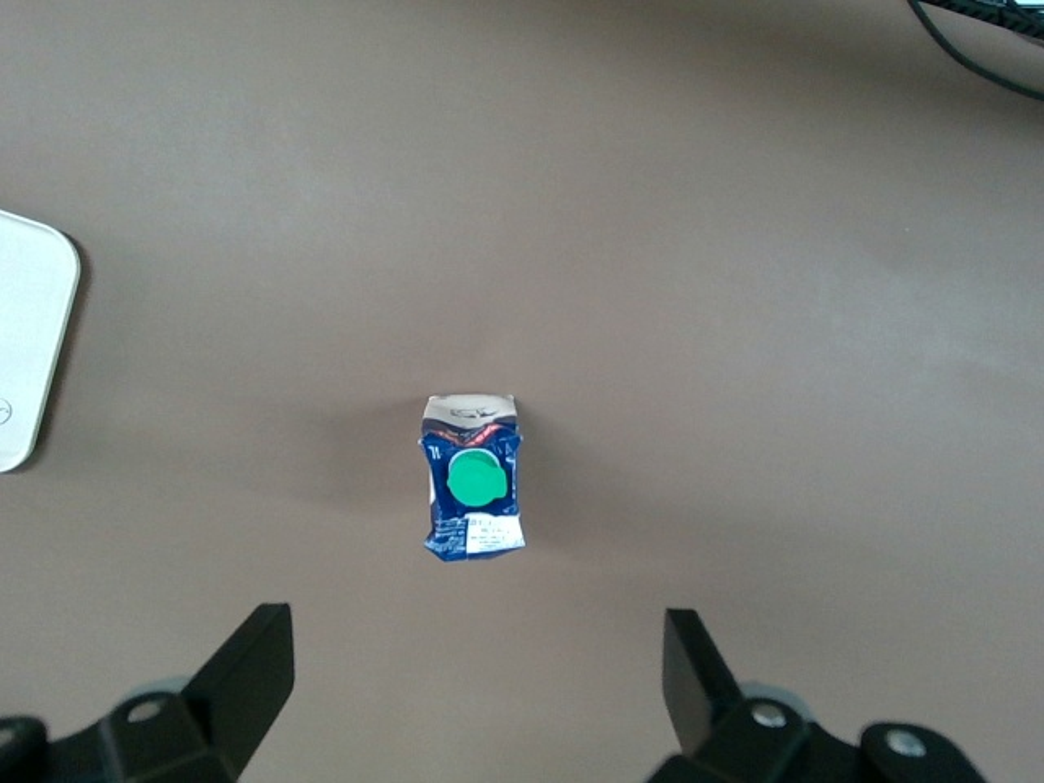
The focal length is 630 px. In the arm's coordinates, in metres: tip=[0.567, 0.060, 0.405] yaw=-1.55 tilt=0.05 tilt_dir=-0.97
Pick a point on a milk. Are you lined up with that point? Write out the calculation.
Milk: at (475, 477)
Spot straight below the gripper: (490, 464)
Error right in the image ≈ -0.008 m
Error up in the image ≈ -0.008 m
Image right, in the arm's axes = (cos(yaw), sin(yaw)) = (cos(-1.55), sin(-1.55)) = (0.021, -1.000)
Image up, in the arm's axes = (-sin(yaw), cos(yaw)) = (1.000, 0.021)
Move = error right × image right + error up × image up = -0.008 × (0.021, -1.000) + (-0.008) × (1.000, 0.021) = (-0.008, 0.008) m
Target = tip + move = (0.567, 0.060) + (-0.008, 0.008) = (0.559, 0.068) m
Distance to move = √((-0.008)² + 0.008²) = 0.011 m
Lined up (within 0.02 m)? 0.011 < 0.02, so yes
